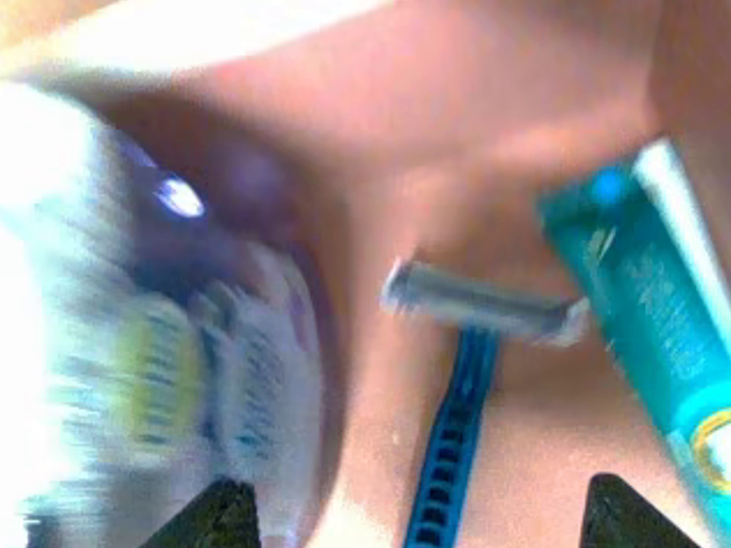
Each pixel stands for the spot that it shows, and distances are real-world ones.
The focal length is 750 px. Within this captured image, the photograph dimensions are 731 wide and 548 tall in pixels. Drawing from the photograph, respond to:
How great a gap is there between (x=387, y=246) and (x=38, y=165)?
4.03 inches

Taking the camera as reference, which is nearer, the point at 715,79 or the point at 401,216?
the point at 715,79

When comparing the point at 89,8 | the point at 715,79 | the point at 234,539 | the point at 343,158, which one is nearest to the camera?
the point at 234,539

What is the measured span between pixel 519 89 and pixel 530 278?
4.5 cm

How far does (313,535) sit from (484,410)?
0.050 meters

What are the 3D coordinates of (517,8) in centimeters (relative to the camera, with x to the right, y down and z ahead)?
(2.6, -4.6, 12.8)

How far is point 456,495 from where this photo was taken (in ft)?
0.554

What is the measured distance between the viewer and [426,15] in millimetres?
125

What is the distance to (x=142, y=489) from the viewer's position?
0.103m

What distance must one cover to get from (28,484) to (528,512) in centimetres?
11.3

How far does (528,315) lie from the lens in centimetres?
17.3

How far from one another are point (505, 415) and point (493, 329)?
20 mm

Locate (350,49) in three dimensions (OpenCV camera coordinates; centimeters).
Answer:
(-0.2, -3.9, 13.1)

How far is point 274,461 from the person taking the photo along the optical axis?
14.4 centimetres

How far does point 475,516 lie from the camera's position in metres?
0.170

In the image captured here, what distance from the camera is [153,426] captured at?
105 millimetres

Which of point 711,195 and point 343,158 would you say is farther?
point 343,158

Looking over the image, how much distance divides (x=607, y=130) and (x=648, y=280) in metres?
0.041

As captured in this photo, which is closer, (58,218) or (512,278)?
(58,218)

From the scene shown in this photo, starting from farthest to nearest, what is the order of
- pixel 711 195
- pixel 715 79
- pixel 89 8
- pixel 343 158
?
pixel 89 8 → pixel 343 158 → pixel 711 195 → pixel 715 79

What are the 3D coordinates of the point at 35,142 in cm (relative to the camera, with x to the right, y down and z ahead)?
(-4.4, -1.8, 10.2)

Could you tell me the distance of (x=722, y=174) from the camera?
0.138m

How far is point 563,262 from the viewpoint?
0.176 m
